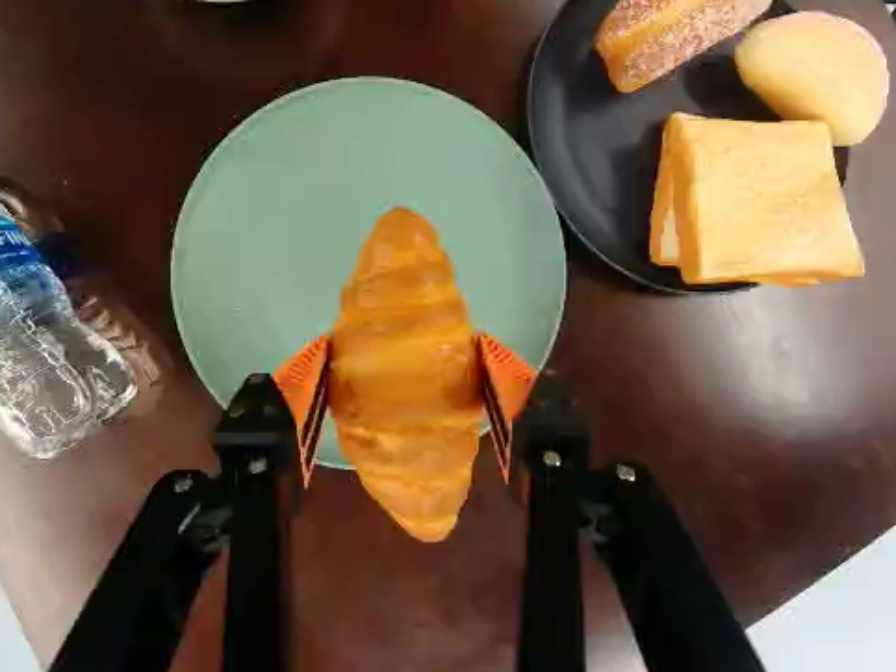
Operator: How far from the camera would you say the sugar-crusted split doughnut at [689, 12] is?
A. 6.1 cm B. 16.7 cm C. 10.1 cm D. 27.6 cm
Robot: D. 27.6 cm
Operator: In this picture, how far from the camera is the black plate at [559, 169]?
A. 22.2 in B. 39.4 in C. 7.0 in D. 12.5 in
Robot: D. 12.5 in
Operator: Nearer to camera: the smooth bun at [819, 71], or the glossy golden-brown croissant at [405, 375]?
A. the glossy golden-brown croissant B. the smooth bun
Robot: A. the glossy golden-brown croissant
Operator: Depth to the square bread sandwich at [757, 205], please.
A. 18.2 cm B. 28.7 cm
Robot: B. 28.7 cm
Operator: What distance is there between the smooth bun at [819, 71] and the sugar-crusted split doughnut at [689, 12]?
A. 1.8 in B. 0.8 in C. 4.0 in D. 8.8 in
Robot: C. 4.0 in
